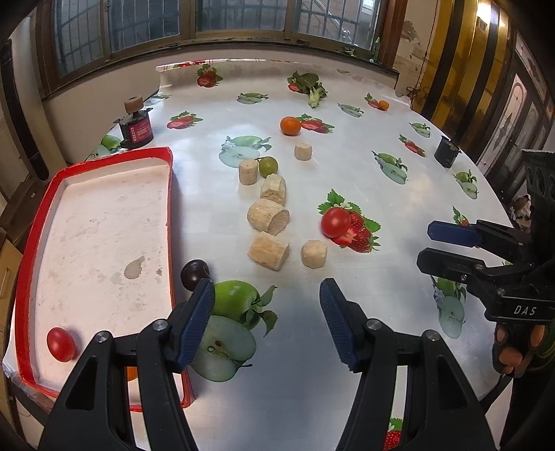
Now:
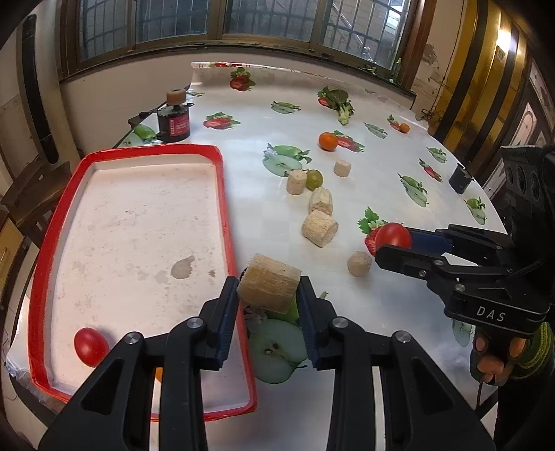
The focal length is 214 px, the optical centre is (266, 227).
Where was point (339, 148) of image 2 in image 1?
[304, 131]
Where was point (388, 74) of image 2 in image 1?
[368, 55]
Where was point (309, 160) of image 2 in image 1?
[268, 148]
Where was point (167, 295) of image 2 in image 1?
[120, 295]
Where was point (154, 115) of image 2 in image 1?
[118, 124]
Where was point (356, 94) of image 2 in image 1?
[329, 76]
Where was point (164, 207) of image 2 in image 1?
[121, 212]
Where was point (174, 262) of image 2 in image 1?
[127, 263]
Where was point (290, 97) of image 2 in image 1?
[259, 87]
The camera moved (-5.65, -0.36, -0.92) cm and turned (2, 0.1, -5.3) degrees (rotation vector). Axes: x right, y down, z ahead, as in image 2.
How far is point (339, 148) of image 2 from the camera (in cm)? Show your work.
Match in image 1: (304, 131)
Lens distortion: too large to triangulate
Depth by eye: about 38.6 cm
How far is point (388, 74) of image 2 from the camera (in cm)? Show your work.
Match in image 1: (368, 55)
Lens distortion: too large to triangulate
Depth by eye: about 100.3 cm
